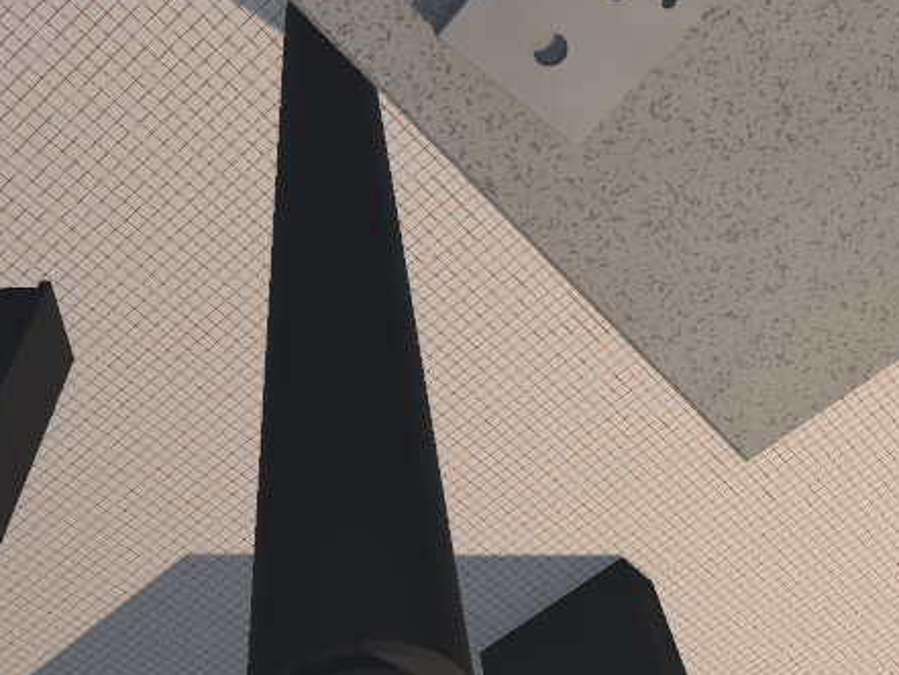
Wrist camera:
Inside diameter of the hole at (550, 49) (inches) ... 0.4 in
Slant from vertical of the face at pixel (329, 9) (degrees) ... 90°
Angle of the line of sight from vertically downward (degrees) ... 36°
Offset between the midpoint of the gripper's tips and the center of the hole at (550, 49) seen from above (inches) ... 1.9 in
